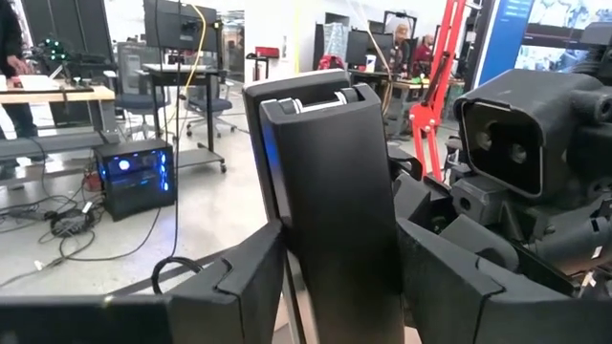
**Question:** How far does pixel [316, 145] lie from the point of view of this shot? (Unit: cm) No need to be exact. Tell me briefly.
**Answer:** Roughly 8 cm from the viewpoint.

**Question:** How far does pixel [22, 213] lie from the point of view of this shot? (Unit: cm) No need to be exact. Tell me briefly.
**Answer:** Roughly 215 cm from the viewpoint.

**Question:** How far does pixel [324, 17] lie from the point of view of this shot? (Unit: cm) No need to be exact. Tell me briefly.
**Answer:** Roughly 464 cm from the viewpoint.

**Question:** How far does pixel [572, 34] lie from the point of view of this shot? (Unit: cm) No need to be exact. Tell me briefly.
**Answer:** Roughly 87 cm from the viewpoint.

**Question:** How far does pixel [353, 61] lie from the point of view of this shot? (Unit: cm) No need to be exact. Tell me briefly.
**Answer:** Roughly 455 cm from the viewpoint.

